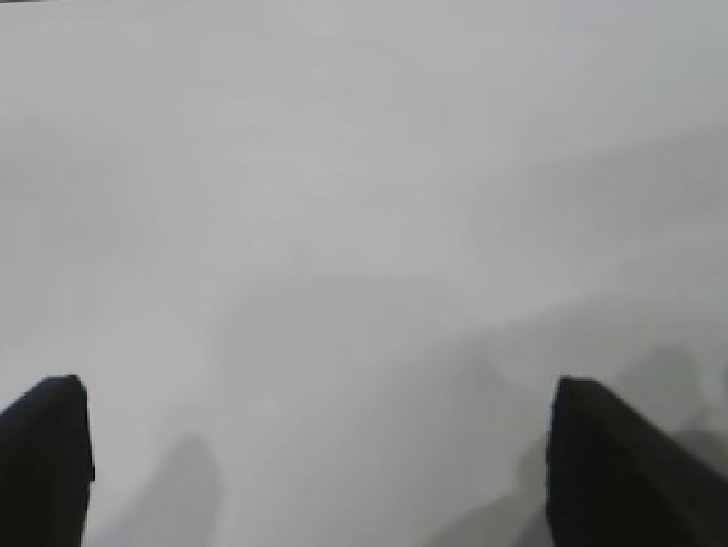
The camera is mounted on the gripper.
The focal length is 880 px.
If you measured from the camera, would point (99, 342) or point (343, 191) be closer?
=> Pretty sure it's point (99, 342).
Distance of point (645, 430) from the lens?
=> About 106 mm.
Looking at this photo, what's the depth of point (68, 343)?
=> About 260 mm.
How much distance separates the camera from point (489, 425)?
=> 314 mm, roughly.
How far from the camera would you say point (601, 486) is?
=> It's roughly 106 mm from the lens.
